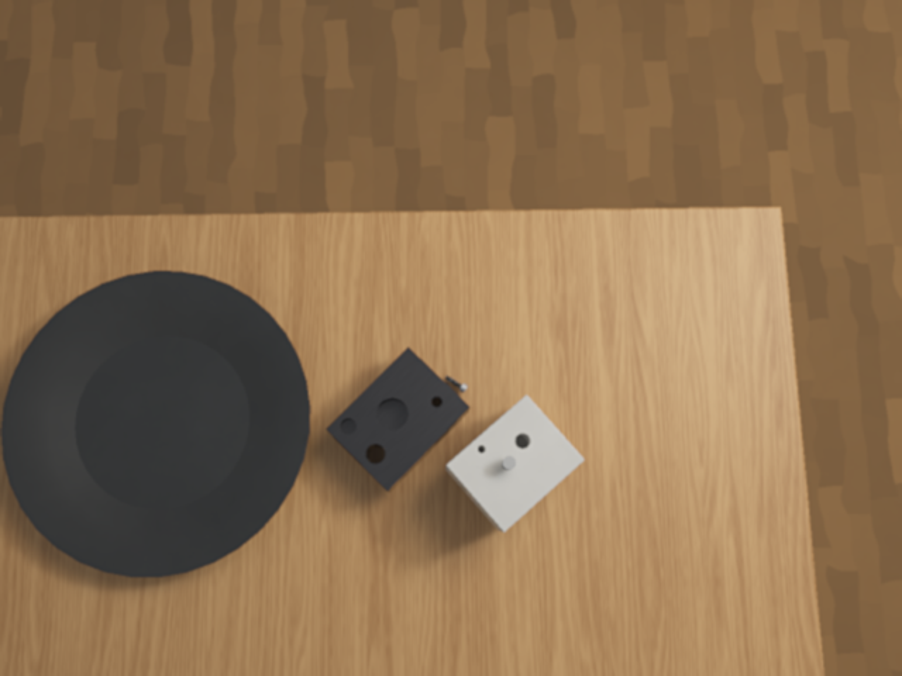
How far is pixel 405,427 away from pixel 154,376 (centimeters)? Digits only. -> 22.4
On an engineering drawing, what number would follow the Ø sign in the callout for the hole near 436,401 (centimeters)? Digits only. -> 0.9
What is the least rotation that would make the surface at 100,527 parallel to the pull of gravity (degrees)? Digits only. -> 71
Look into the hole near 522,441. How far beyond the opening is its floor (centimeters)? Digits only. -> 2.4
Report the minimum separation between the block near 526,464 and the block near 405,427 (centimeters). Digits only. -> 2.0
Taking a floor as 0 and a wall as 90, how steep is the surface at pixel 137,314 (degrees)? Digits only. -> 18
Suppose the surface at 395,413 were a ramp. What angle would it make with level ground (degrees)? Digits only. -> 0
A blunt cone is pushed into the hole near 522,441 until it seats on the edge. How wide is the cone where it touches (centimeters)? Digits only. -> 1.2
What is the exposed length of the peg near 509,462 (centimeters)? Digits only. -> 1.2
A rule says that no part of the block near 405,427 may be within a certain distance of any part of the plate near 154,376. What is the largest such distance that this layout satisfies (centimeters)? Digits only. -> 1.5
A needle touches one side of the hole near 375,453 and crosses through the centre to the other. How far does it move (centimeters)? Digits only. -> 1.6
